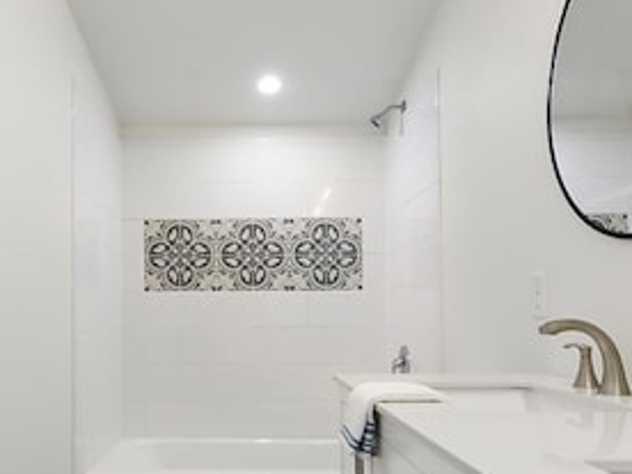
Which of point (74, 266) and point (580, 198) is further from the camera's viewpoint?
point (74, 266)

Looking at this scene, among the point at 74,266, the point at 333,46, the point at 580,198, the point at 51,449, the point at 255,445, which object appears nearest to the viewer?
the point at 580,198

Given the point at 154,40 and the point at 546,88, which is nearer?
the point at 546,88

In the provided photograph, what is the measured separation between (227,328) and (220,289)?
24cm

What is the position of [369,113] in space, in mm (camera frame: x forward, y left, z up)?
(3825, -286, 710)

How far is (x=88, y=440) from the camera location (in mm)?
2645

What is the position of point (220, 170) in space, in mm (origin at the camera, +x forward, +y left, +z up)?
(3858, 614, 399)

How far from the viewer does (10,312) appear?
172cm

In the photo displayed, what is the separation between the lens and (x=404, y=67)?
325cm

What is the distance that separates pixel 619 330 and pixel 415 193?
1.77 metres

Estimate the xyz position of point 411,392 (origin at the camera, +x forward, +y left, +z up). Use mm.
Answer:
(1200, -175, -304)

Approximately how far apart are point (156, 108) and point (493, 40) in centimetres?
213

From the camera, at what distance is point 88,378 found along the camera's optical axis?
2.68 metres

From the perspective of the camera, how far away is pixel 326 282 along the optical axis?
384 cm

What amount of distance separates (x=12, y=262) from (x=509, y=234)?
1.47m

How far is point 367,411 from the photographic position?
3.89ft

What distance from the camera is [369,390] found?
1.23 m

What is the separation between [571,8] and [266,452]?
2.77 meters

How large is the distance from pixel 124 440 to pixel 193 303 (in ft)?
3.02

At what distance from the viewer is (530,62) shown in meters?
1.80

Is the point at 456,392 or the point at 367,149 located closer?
the point at 456,392

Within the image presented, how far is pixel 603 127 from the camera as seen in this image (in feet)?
4.76

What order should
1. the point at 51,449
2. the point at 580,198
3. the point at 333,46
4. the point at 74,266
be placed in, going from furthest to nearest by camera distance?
1. the point at 333,46
2. the point at 74,266
3. the point at 51,449
4. the point at 580,198
